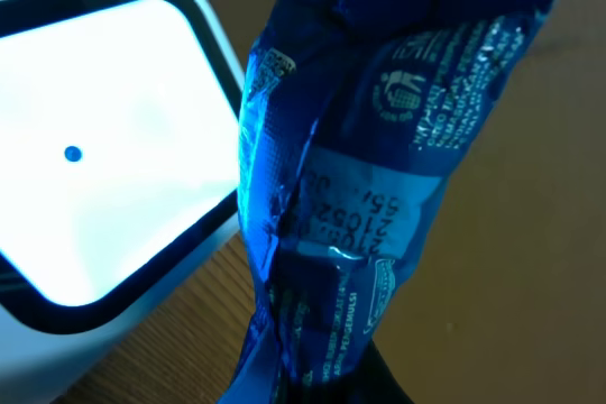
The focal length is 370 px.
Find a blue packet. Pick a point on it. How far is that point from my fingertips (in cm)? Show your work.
Where the fingertips would meet: pixel (314, 334), depth ≈ 9.5 cm
Blue packet: pixel (377, 74), depth ≈ 5.9 cm
Forward = object depth - fingertip depth = 5.9 - 9.5 = -3.6 cm
Right of the fingertips ≈ 1.0 cm
Down from the fingertips ≈ -5.5 cm
Distance = √(forward² + right² + down²) = √((-3.6)² + 1.0² + (-5.5)²) = 6.6 cm
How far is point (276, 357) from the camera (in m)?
0.069
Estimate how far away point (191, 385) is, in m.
0.187
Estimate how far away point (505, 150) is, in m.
0.181
